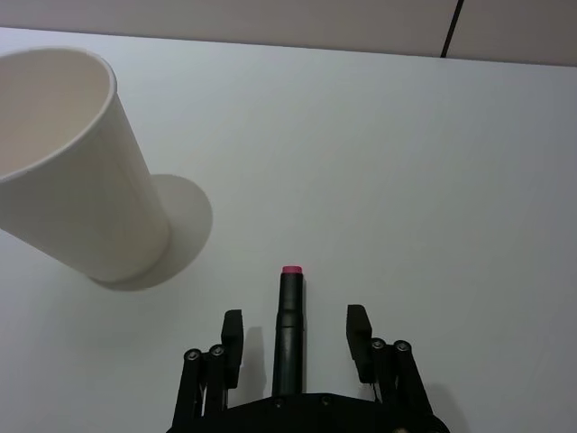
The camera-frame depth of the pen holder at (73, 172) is 14.1 centimetres.
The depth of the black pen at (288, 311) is 19.5 centimetres.
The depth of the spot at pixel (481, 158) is 26.8 centimetres.
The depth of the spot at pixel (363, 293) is 22.1 centimetres.
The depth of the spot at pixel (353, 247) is 23.7 centimetres.
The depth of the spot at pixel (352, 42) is 34.3 centimetres.
